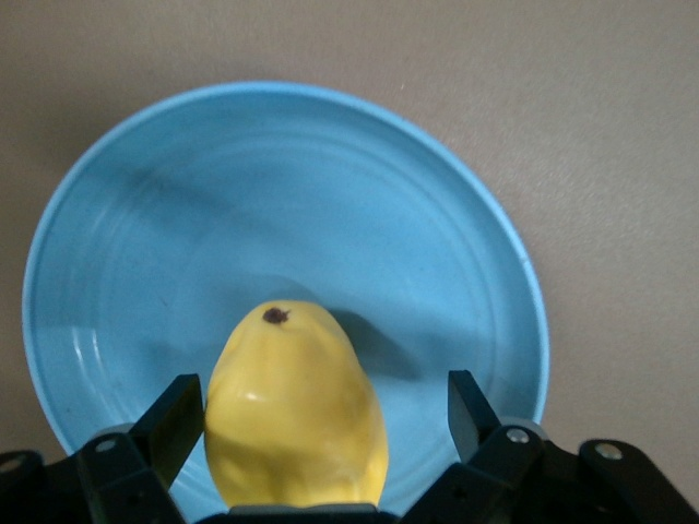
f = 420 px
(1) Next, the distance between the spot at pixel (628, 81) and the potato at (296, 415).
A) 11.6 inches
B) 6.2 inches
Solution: B) 6.2 inches
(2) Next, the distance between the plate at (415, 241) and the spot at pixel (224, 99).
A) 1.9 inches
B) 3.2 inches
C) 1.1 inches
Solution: B) 3.2 inches
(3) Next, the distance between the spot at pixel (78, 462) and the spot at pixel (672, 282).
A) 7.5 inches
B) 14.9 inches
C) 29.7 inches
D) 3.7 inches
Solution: A) 7.5 inches
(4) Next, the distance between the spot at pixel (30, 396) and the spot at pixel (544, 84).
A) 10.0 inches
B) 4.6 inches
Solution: A) 10.0 inches
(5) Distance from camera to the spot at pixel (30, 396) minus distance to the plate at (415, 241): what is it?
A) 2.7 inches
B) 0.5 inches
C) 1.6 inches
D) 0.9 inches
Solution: C) 1.6 inches
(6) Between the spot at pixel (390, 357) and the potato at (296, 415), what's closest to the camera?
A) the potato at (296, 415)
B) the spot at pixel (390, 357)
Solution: A) the potato at (296, 415)
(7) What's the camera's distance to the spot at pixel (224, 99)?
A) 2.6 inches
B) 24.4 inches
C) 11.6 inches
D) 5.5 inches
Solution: D) 5.5 inches
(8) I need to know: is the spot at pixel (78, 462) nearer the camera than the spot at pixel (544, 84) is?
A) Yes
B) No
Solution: A) Yes
